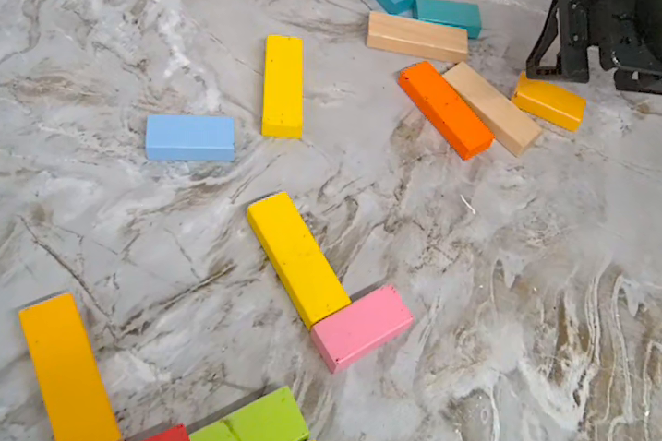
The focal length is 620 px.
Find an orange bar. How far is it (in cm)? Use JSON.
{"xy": [432, 93], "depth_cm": 50.0}
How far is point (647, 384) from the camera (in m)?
0.42
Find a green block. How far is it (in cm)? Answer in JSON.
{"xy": [260, 431], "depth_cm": 34.5}
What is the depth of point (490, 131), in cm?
50.4
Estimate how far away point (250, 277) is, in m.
0.41
